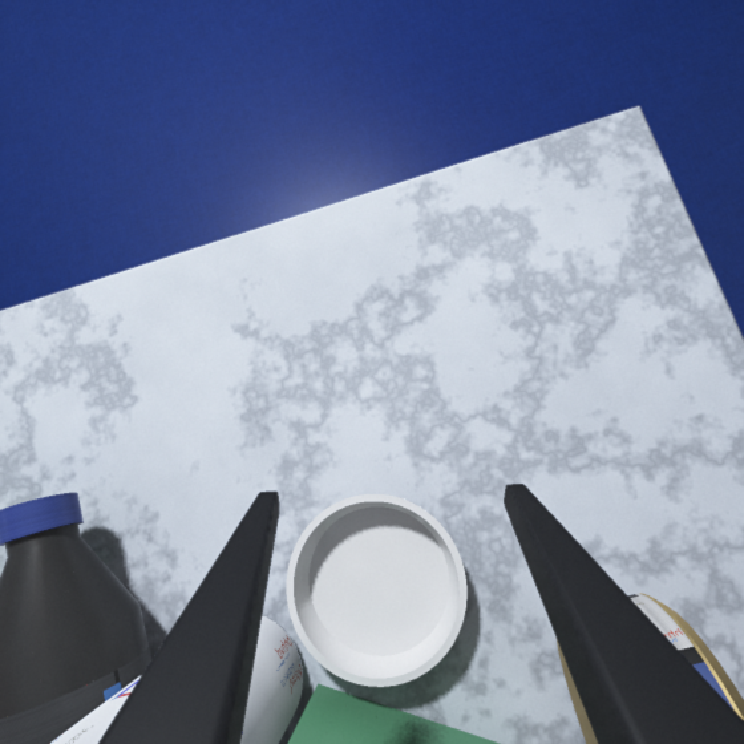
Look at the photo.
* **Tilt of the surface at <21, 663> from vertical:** 75°
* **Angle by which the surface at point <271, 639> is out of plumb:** 0°
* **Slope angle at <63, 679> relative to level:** 36°
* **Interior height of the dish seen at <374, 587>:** 1.3 centimeters
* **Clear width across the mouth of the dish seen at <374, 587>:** 6.9 centimeters
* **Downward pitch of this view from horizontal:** 78°
